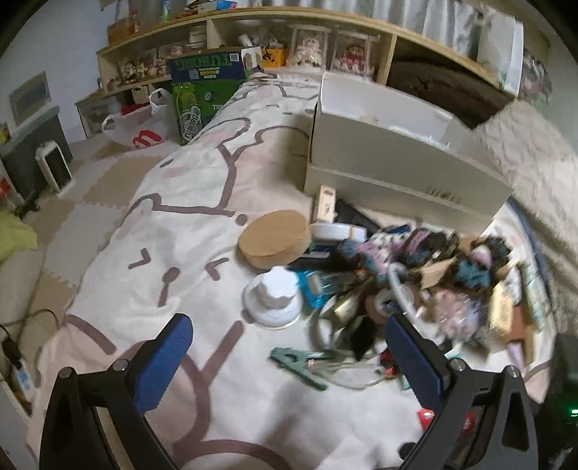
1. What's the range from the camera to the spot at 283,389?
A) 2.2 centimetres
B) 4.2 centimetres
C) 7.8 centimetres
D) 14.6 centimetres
D
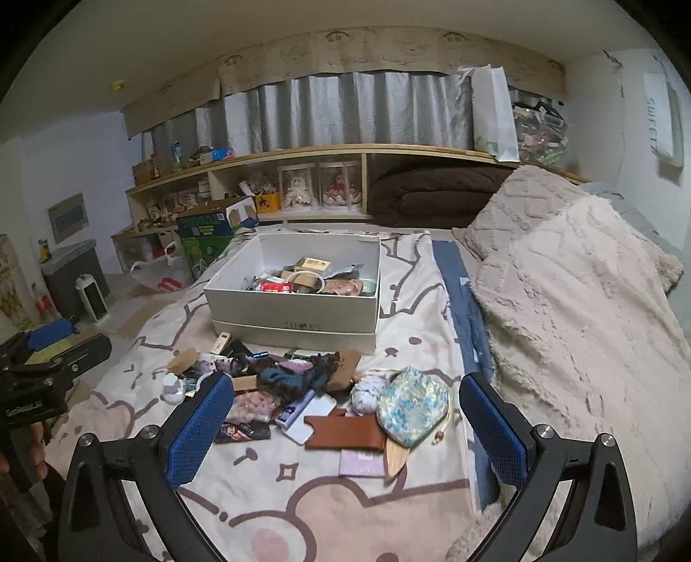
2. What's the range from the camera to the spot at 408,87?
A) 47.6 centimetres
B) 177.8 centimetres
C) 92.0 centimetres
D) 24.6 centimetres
C
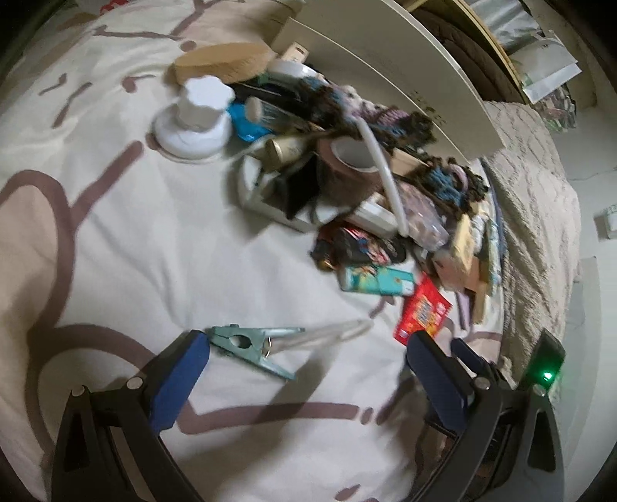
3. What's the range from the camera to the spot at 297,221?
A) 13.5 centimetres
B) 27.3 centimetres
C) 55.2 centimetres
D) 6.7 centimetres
A
